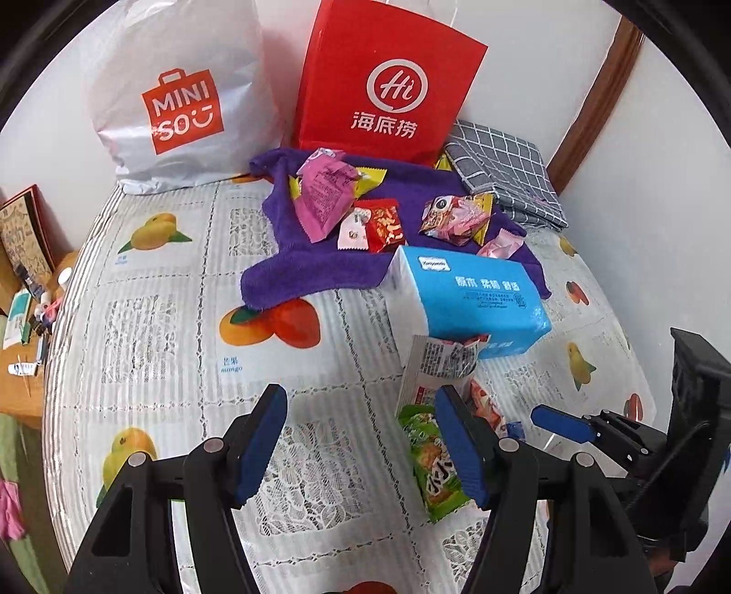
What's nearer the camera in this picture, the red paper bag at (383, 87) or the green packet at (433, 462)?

the green packet

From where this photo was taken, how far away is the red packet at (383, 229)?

26.3 cm

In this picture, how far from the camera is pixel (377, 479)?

17.3 cm

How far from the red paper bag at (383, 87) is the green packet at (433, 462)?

40.7 cm

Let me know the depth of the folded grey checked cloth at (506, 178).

42.8 cm

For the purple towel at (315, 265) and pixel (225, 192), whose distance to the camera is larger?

pixel (225, 192)

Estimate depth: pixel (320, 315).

23.9 cm

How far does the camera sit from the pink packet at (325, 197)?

26.2 cm

